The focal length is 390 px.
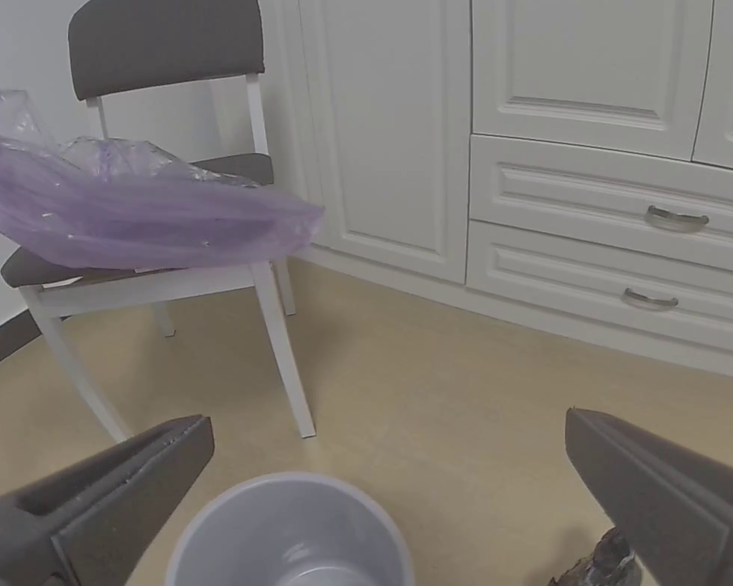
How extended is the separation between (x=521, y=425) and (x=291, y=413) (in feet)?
1.44

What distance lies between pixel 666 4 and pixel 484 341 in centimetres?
74.4

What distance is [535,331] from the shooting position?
2.872ft

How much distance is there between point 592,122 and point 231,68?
66.5cm

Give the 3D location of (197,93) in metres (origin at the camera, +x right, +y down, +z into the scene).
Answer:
(-0.592, -0.664, 1.151)

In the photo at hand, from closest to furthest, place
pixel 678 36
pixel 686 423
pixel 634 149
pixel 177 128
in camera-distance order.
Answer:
1. pixel 678 36
2. pixel 634 149
3. pixel 686 423
4. pixel 177 128

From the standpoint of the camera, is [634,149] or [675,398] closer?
[634,149]

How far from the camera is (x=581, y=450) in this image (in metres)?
0.09

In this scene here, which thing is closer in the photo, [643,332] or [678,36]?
[678,36]

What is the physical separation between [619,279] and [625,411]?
258mm

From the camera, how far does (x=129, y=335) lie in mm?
970

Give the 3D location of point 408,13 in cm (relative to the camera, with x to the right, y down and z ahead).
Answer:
(7.7, -52.0, 60.4)

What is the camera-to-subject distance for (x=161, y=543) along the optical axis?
1.783 feet

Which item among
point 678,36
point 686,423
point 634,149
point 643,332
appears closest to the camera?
point 678,36

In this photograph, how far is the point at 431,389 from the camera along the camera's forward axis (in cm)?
77.9

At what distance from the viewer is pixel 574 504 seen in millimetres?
545

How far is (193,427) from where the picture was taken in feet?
0.29

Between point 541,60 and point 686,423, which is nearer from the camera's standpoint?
point 541,60

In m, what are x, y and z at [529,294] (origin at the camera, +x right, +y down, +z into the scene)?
(0.360, 0.011, 0.823)

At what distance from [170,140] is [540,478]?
1372 mm

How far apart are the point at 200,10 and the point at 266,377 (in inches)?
29.58

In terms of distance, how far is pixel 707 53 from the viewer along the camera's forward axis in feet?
1.26

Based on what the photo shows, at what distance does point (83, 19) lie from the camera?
515 mm
